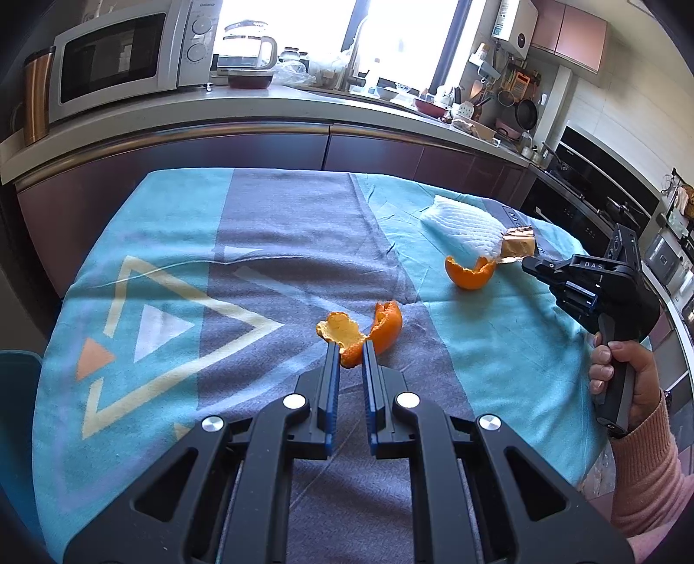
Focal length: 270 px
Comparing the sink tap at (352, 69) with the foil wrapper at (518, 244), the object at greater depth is the sink tap.
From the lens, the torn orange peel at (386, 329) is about 153 millimeters away.
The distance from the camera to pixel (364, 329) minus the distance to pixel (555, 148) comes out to -1149 millimeters.
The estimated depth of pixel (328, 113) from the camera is 500 millimeters.
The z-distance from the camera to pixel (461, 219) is 297 millimeters.
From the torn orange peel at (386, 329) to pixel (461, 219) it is 211 millimeters.
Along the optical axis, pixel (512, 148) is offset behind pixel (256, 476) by 1353 millimeters.
